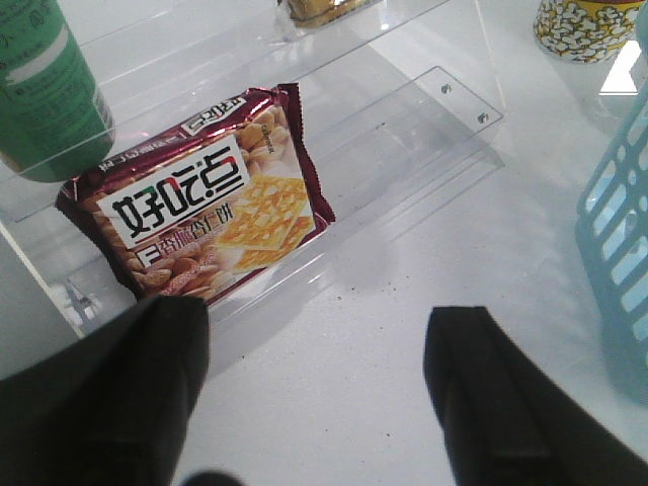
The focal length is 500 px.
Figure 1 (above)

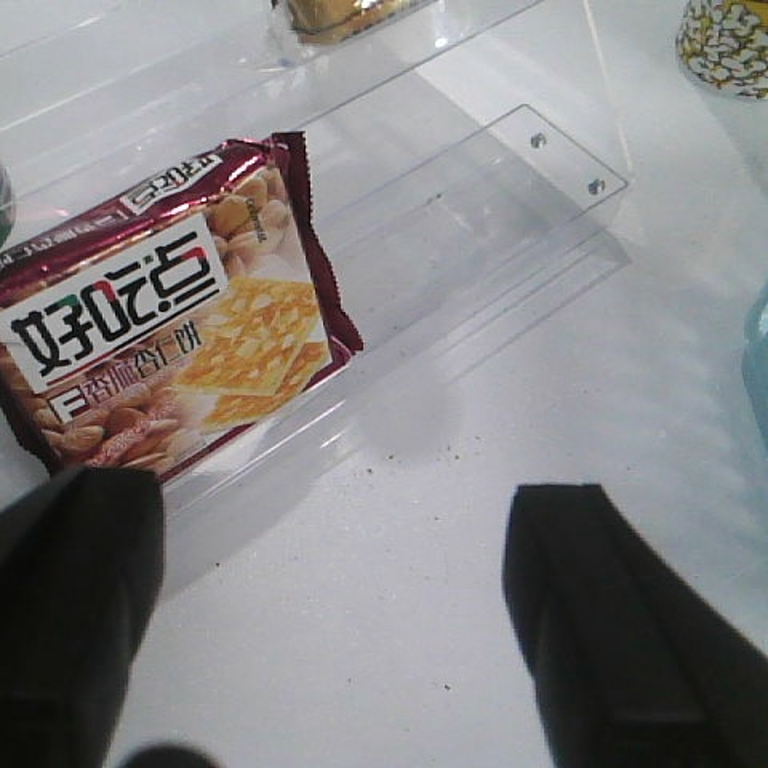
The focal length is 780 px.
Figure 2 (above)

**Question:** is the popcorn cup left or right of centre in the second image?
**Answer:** right

